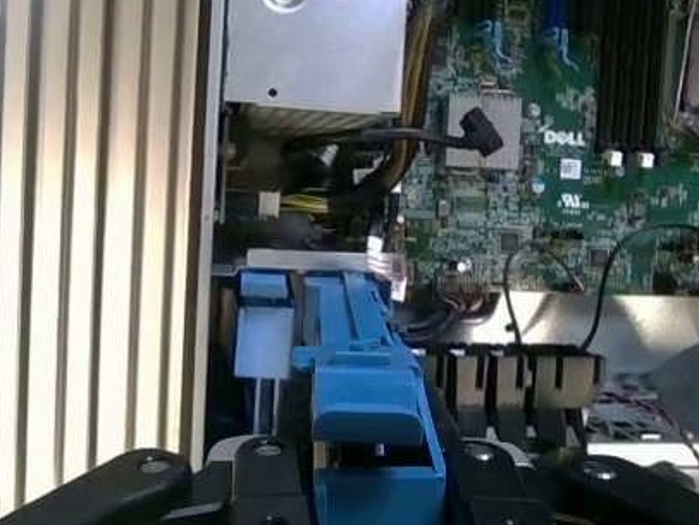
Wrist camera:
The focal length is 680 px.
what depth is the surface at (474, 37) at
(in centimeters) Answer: 38.9 cm
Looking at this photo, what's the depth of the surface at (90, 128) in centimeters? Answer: 37.9 cm
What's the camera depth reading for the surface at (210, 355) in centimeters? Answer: 25.9 cm
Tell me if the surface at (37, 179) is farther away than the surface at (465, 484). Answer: yes
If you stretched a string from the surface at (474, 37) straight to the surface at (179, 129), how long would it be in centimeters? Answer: 17.9 cm
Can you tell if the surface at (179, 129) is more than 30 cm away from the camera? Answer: yes
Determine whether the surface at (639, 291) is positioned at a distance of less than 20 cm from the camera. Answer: no
